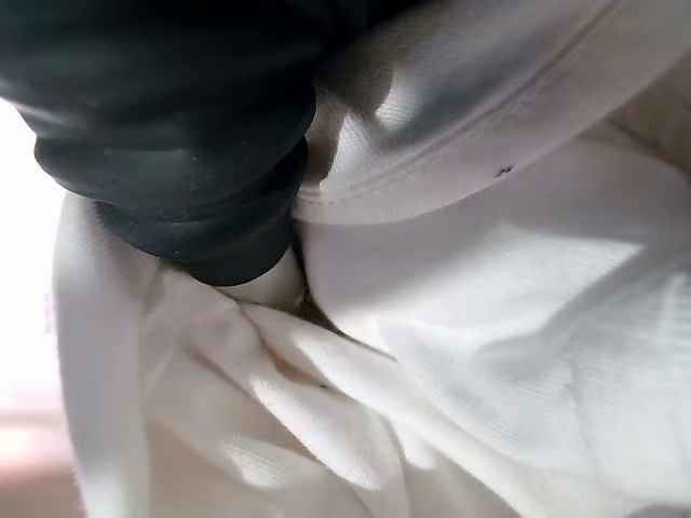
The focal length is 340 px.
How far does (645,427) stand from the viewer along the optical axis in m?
0.061

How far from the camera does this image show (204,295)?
80 millimetres

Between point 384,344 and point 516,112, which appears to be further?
point 384,344

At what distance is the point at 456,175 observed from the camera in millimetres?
61

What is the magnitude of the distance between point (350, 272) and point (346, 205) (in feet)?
0.062

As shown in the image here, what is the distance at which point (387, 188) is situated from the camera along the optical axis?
0.208 ft

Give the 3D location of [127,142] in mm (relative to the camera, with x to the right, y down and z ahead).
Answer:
(-31, -20, 53)

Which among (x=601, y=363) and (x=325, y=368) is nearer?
(x=601, y=363)

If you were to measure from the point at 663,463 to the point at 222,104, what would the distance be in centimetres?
9.9

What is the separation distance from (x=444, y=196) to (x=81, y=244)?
6.7 centimetres

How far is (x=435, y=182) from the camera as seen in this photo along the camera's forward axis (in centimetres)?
6.1

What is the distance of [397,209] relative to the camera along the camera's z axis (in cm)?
6.7

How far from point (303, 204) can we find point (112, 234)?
0.036m

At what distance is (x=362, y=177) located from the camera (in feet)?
0.206

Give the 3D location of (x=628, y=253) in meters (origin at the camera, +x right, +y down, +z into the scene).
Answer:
(0.053, -0.004, 0.060)

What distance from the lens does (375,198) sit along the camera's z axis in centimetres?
6.5
